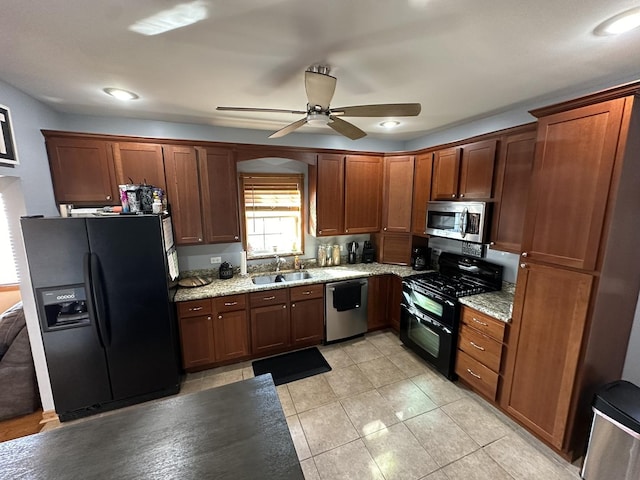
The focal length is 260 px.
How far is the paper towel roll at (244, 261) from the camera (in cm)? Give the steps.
Edges: (243, 250), (243, 275)
Actual span ≈ 33.2 cm
Span in pixels = 275 − 250 = 25 px
Depth = focal length × actual span ÷ span in pixels = 260 × 33.2 ÷ 25 = 345.3 cm
